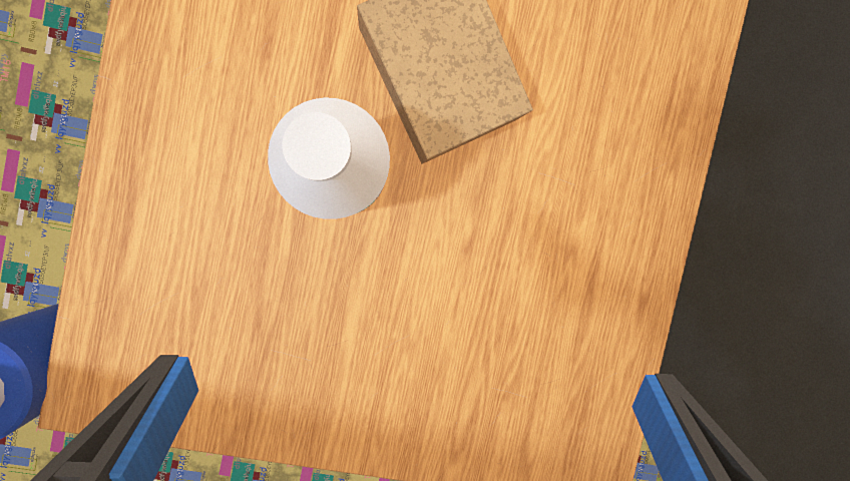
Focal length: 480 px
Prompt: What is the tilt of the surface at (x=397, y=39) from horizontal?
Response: 0 deg.

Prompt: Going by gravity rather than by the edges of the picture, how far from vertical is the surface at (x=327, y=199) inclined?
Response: 28 deg.

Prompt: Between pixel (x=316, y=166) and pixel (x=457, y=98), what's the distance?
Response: 19 cm.

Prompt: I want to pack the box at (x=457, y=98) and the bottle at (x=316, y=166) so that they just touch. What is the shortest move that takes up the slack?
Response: 3 cm.

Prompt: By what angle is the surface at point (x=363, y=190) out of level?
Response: 62 deg.

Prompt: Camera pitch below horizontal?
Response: 83 deg.

